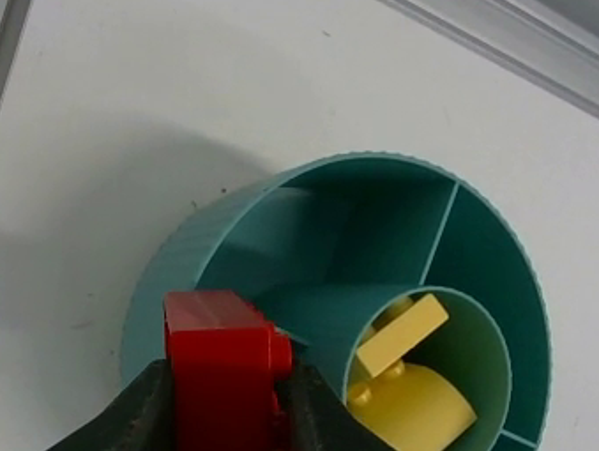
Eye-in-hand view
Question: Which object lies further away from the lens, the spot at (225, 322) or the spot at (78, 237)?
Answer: The spot at (78, 237)

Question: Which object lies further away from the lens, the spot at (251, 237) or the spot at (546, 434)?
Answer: The spot at (546, 434)

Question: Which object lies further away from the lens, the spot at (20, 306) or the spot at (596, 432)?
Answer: The spot at (596, 432)

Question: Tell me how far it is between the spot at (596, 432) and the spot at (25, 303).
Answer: Approx. 32.3 centimeters

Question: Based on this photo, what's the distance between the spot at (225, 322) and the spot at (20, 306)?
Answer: Approx. 15.1 centimeters

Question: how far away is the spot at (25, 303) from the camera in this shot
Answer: Approx. 26.3 centimeters

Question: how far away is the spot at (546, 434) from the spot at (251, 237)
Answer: Approx. 21.5 centimeters

